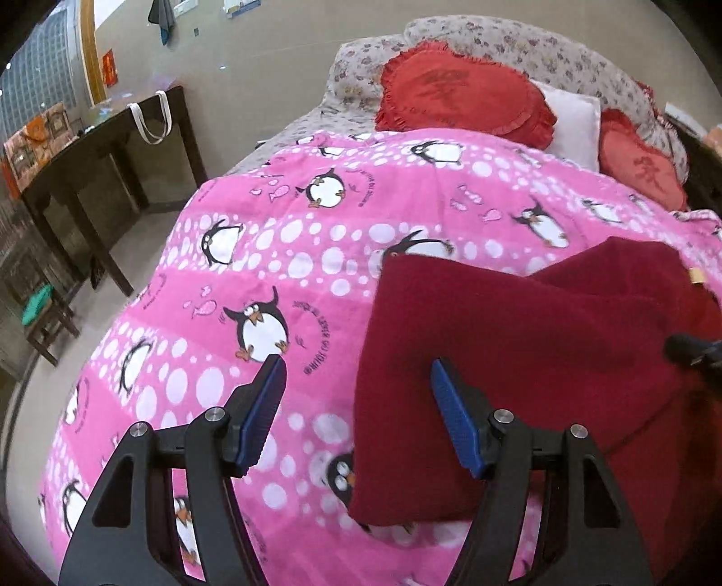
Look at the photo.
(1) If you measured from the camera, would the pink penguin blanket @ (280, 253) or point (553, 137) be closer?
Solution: the pink penguin blanket @ (280, 253)
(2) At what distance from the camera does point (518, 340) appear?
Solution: around 0.127 metres
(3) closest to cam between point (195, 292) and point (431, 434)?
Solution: point (431, 434)
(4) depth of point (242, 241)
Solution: around 0.230 metres
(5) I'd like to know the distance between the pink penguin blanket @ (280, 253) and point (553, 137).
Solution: around 0.596 metres
